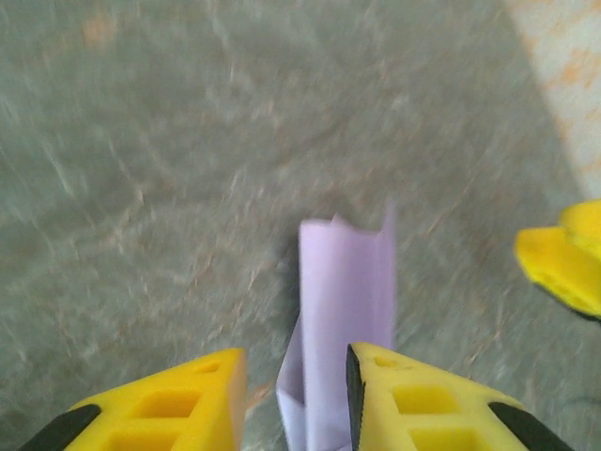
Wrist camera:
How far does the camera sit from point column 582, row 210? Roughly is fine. 18 cm.
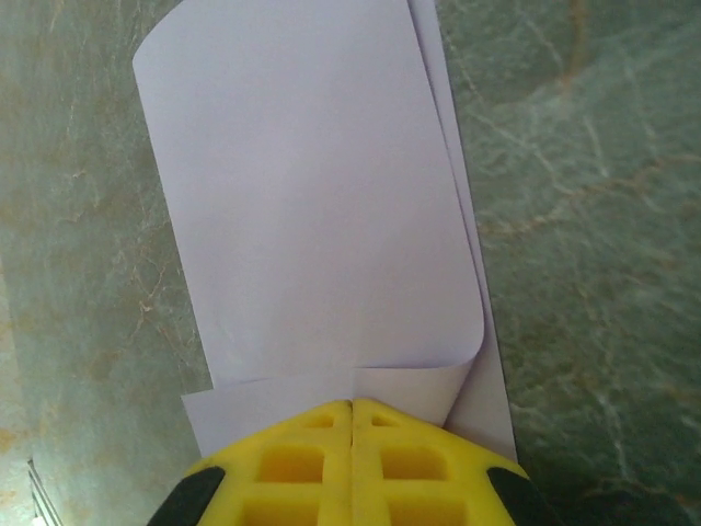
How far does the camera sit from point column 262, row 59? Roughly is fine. 10 cm.
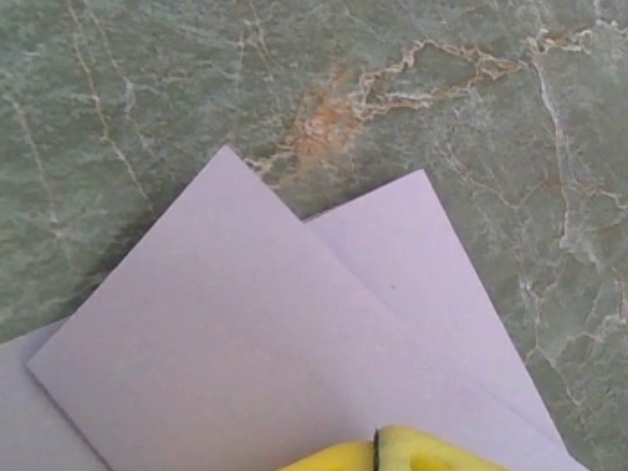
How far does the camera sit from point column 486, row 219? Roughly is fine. 13 cm.
